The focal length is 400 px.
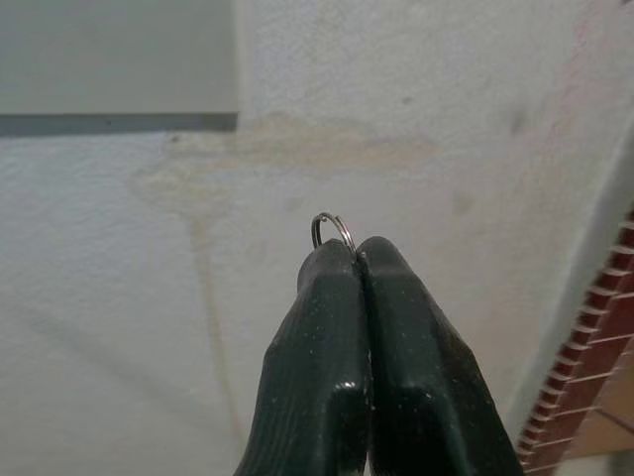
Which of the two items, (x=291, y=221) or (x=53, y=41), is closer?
(x=53, y=41)

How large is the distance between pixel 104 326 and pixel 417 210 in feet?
0.73

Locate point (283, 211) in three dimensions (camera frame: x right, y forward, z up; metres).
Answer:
(-0.020, 0.244, 0.014)

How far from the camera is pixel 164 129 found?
8.29 inches

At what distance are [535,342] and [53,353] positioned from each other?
366 mm

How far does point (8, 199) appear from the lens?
0.22 metres

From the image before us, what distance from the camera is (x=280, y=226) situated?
0.816ft

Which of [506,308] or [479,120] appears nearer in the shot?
[479,120]

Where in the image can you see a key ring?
[333, 227]

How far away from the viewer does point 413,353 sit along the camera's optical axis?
60 mm

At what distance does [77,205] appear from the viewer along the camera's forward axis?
0.746 feet

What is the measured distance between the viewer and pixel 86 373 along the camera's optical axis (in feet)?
0.96

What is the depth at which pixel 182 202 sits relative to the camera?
0.23 m

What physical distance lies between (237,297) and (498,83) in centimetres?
20.6

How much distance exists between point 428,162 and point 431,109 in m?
0.03

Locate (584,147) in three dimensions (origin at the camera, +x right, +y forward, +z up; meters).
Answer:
(0.165, 0.245, 0.053)

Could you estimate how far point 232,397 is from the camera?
322mm

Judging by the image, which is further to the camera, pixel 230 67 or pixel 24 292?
pixel 24 292
